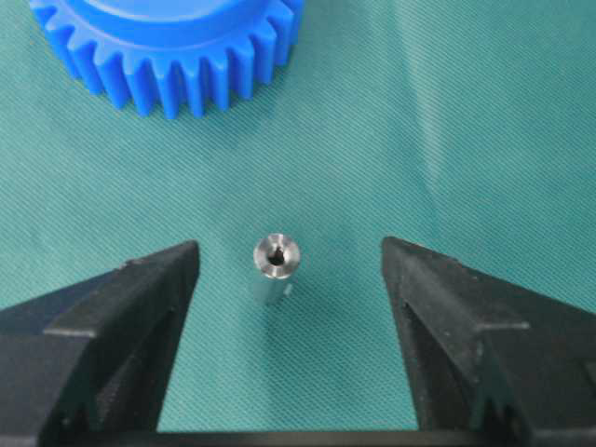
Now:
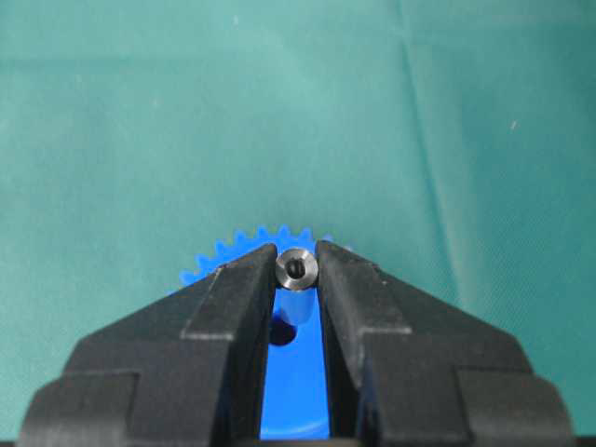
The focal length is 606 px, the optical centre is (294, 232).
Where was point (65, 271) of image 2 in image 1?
out of view
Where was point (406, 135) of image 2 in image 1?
out of view
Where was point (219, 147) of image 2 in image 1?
out of view
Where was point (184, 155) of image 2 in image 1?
out of view
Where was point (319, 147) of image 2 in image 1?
out of view
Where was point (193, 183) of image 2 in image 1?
out of view
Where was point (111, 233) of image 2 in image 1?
out of view
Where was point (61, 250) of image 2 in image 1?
out of view
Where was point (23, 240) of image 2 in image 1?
out of view
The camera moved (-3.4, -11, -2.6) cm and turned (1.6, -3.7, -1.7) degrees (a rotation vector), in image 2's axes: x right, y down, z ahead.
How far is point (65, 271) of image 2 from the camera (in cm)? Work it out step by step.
Same point in image 1: out of view, so can't triangulate
Depth ≈ 22.2 cm
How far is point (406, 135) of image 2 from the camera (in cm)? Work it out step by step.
Same point in image 1: out of view, so can't triangulate
Depth ≈ 23.8 cm
